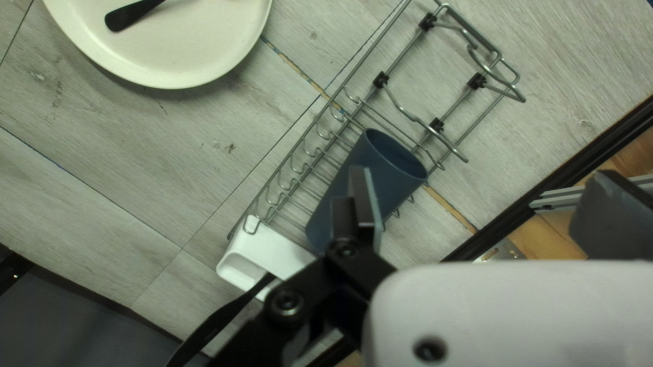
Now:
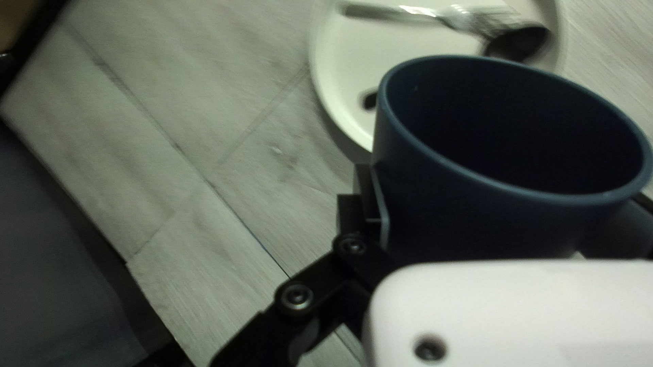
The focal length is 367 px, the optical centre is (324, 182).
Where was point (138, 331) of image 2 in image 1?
out of view
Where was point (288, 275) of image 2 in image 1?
[91, 186]
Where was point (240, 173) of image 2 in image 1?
[9, 100]
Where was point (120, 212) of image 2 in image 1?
out of view
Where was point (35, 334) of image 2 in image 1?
out of view
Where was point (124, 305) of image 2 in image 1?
out of view
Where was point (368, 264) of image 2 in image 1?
on the gripper
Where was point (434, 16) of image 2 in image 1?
out of view
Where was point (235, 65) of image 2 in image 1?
out of view
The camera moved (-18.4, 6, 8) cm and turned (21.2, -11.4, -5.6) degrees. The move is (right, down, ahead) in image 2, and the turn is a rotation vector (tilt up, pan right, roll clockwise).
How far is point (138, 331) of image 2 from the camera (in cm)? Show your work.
In image 1: out of view, so can't triangulate
Depth ≈ 49.8 cm
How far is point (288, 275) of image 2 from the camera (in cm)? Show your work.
In image 1: (91, 186)
Lens distortion: small
With the camera's turn undone = (91, 186) rotated by (-21.2, 11.4, 5.6) degrees = (167, 302)
Parallax in x = 167 - 288 = -121 px
Pixels from centre = 167 - 324 = -157 px
Depth = (focal length × move right - pixels from centre × move ahead) / parallax = (367 × (-18.4) - (-157) × 8) / (-121) = (-6752.8 - (-1256)) / (-121) = -5496.8 / (-121) = 45.4 cm
